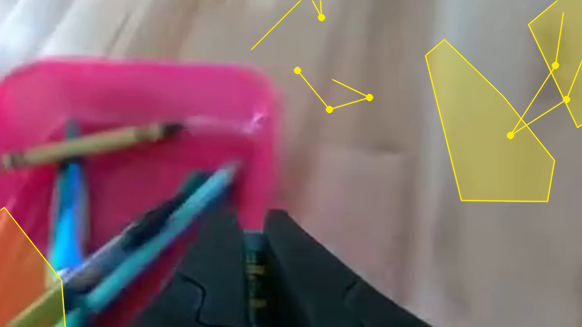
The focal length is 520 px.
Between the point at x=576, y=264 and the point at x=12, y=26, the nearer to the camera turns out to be the point at x=576, y=264.
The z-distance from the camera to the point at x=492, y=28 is 280 mm.
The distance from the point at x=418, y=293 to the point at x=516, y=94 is 110 mm.
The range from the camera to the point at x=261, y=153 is 239 mm.
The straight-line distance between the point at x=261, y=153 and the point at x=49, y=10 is 202 mm.
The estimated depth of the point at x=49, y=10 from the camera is 331 mm.
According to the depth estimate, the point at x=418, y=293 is 207 mm from the camera.
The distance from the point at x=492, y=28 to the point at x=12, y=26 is 294 mm.
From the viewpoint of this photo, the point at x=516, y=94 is 255 mm away.
